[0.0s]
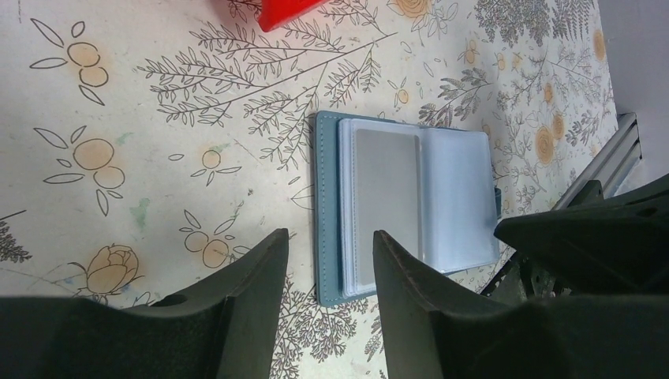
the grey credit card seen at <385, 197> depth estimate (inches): 7.8
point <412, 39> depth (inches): 9.0
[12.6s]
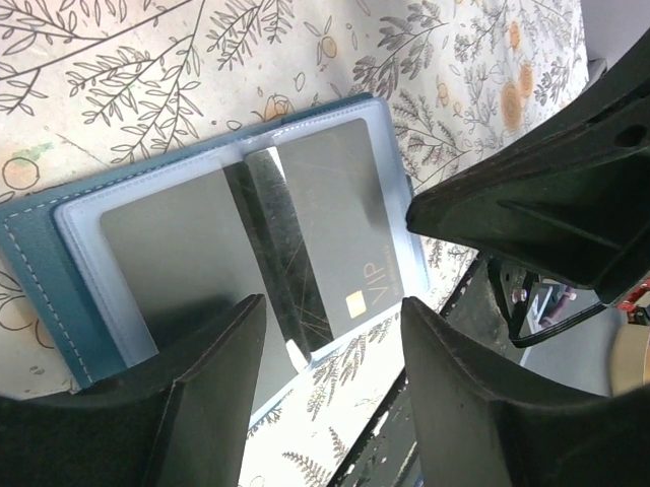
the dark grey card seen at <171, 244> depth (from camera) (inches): 5.4
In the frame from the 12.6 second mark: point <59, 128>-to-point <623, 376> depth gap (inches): 19.1
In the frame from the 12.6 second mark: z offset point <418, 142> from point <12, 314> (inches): 5.2
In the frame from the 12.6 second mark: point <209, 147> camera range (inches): 5.8
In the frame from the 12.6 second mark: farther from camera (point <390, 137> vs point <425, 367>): point <390, 137>
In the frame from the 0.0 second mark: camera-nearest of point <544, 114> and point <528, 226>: point <528, 226>
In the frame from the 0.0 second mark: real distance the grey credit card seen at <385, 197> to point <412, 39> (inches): 4.5
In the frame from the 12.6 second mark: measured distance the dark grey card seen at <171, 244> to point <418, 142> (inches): 6.4
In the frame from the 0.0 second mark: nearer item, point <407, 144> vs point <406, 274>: point <406, 274>
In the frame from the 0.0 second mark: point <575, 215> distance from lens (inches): 8.2
